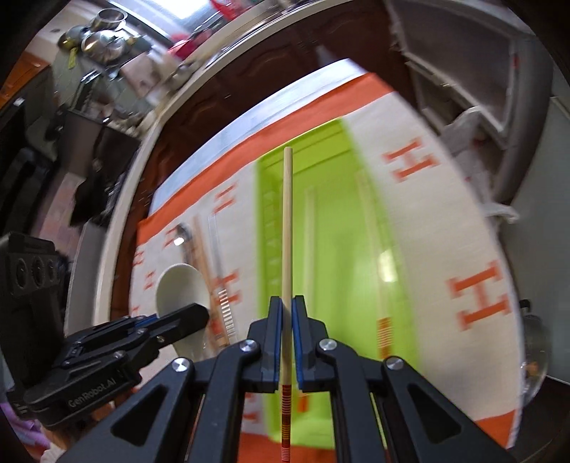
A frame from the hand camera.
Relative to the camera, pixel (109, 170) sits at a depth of 727 millimeters.
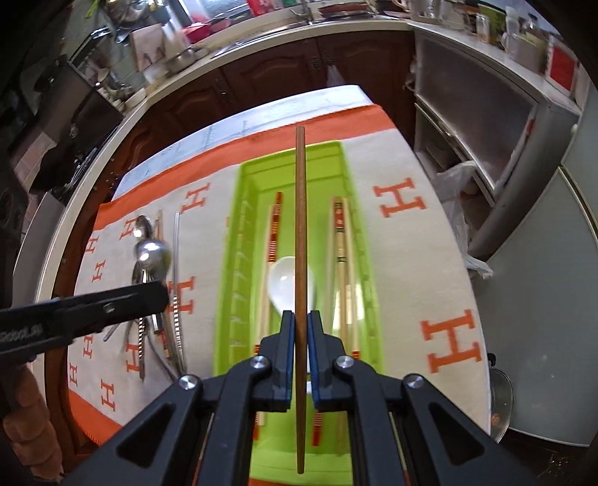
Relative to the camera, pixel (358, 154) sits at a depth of 258 millimeters.
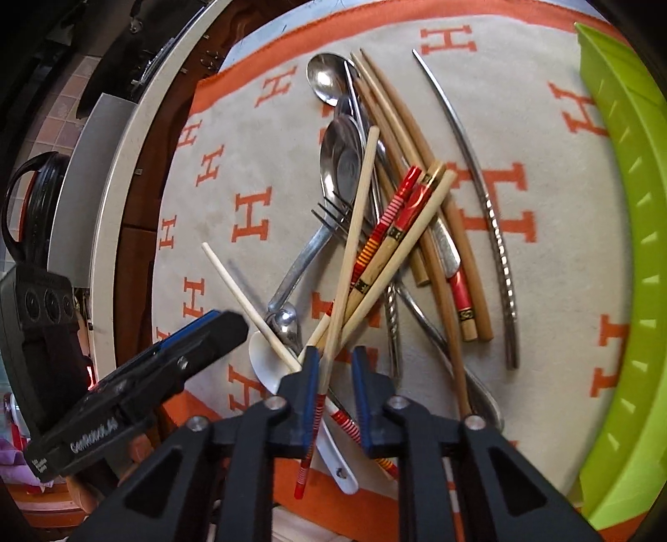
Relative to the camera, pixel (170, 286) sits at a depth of 262 millimeters.
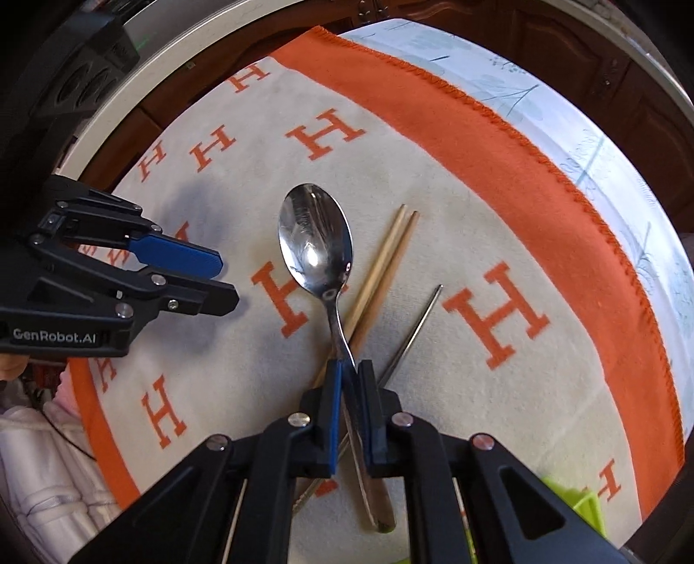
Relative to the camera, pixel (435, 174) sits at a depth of 147 millimeters.
